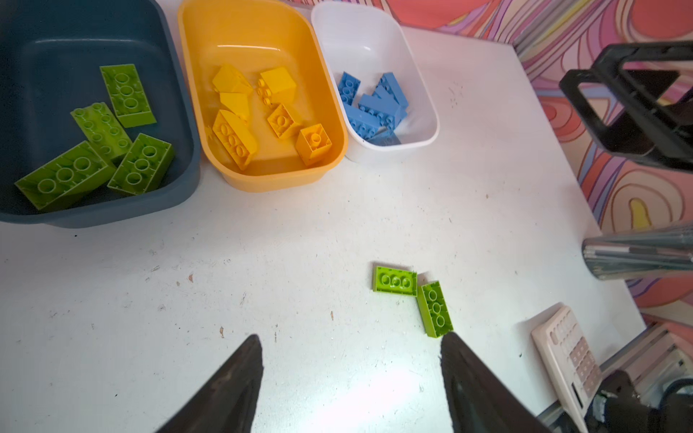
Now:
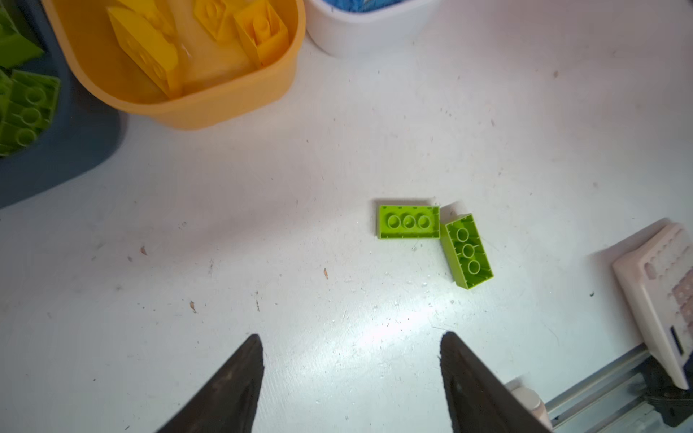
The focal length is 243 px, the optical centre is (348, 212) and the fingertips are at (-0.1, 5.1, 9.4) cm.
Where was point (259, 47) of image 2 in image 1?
[313, 151]
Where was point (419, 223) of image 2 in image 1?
[402, 283]
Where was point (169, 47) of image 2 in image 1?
[251, 137]
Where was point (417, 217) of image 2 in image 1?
[402, 279]
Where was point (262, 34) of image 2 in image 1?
[315, 143]
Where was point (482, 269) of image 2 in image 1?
[445, 324]
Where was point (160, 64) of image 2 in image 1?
[246, 147]
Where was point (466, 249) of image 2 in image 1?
[435, 307]
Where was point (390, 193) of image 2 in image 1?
[383, 259]
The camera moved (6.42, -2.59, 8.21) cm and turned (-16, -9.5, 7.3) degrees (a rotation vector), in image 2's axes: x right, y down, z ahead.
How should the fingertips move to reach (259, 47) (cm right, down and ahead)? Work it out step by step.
Same point in image 1: (313, 151)
Lens distortion: small
With the camera's turn undone = (313, 151) rotated by (16, 9.5, -7.3) degrees = (339, 76)
Parallax in x = 339 - 259 = 80 px
Pixels from centre = 339 - 348 = -9 px
Depth = (focal length × move right - pixels from centre × move ahead) / parallax = (243 × 6.42 - (-9) × 8.21) / 80 = (1560.06 - (-73.89)) / 80 = 1633.95 / 80 = 20.4 cm
Right of the camera ≈ -7.5 cm
Down from the camera ≈ -13.0 cm
Offset = (right, down, depth) - fingertips = (-7.5, -13.0, 20.4) - (-0.1, 5.1, 9.4) = (-7.4, -18.1, 11.0) cm
Would the fingertips close on that exact spot? no
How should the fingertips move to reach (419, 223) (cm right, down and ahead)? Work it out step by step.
Same point in image 1: (402, 283)
Lens distortion: small
With the camera's turn undone = (402, 283) rotated by (16, 9.5, -7.3) degrees = (448, 205)
Parallax in x = 448 - 419 = 29 px
Pixels from centre = 448 - 348 = 100 px
Depth = (focal length × move right - pixels from centre × move ahead) / parallax = (243 × 6.42 - 100 × 8.21) / 29 = (1560.06 - 821) / 29 = 739.06 / 29 = 25.5 cm
Right of the camera = (x - centre x) × depth / focal length = (419 - 348) × 25.5 / 243 = 7.5 cm
Down from the camera = (y - centre y) × depth / focal length = (223 - 212) × 25.5 / 243 = 1.2 cm
Offset = (right, down, depth) - fingertips = (7.5, 1.2, 25.5) - (-0.1, 5.1, 9.4) = (7.6, -3.9, 16.1) cm
Would the fingertips close on that exact spot? no
